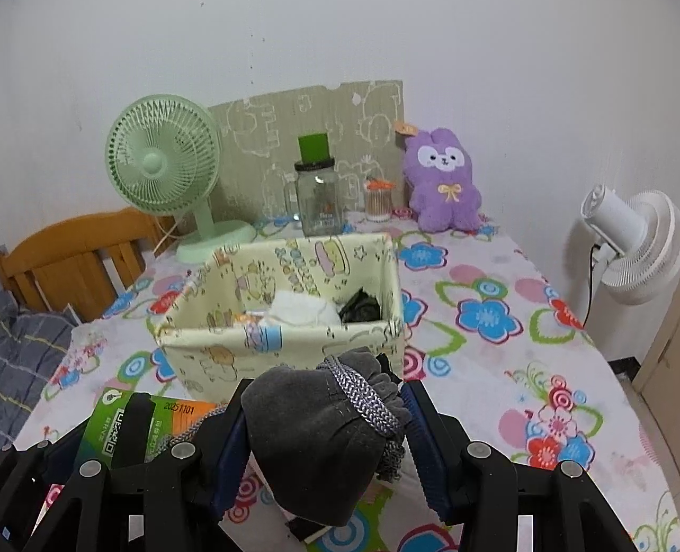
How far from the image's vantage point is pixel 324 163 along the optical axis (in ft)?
1.754

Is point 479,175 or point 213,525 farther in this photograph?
point 479,175

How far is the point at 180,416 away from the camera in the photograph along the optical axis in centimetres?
11.4

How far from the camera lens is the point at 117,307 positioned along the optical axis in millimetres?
471

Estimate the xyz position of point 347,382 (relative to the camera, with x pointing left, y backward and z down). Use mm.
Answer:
(-2, -97, 33)

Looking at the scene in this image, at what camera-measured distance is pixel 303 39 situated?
0.532 m

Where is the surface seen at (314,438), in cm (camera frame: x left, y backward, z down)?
(0.8, -8.8, 4.8)

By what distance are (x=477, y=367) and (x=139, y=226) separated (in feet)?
2.565

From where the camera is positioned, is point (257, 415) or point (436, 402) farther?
point (436, 402)

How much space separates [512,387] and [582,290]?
78.2 centimetres

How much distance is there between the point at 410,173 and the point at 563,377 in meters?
0.451

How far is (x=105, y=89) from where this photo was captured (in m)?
0.548

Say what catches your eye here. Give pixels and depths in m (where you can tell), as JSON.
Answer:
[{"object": "white fan", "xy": [635, 249]}, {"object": "grey drawstring pouch", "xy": [312, 445], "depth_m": 0.088}, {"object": "tissue pack", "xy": [121, 428], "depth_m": 0.106}]

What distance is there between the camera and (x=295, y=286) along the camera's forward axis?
367mm

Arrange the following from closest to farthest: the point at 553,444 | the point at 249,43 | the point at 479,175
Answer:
the point at 553,444 → the point at 249,43 → the point at 479,175

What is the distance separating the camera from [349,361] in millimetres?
106

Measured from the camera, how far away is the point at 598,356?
268mm

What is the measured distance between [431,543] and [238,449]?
0.563ft
